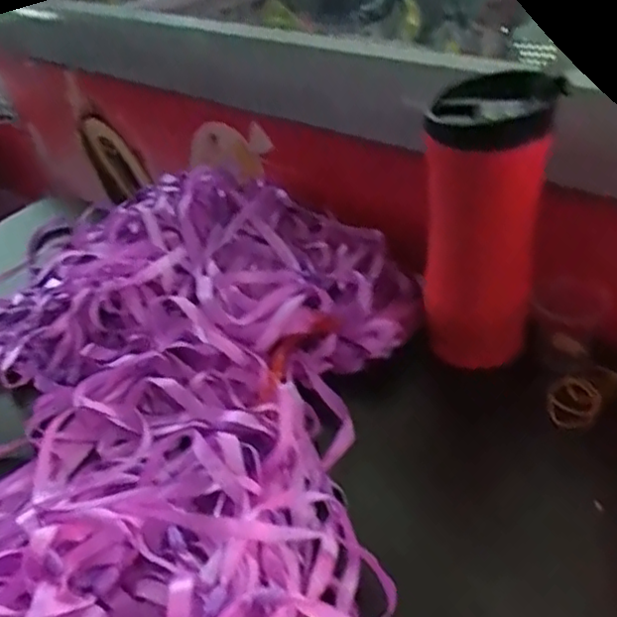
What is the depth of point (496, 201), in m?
0.40
